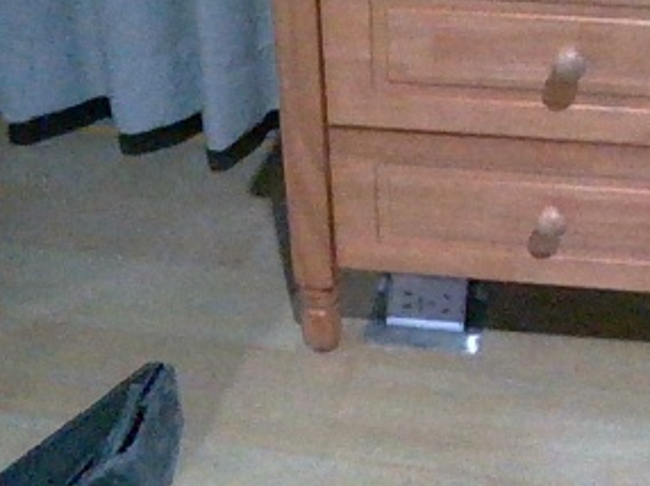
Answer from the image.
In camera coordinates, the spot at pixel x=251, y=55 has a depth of 105 cm.
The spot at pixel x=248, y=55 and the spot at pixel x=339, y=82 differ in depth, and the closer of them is the spot at pixel x=339, y=82.
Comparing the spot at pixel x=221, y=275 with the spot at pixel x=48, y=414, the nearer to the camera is the spot at pixel x=48, y=414.
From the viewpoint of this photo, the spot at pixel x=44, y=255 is 105 cm away.
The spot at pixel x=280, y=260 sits 102 cm from the camera.
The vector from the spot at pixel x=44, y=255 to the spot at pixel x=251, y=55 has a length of 32 cm.
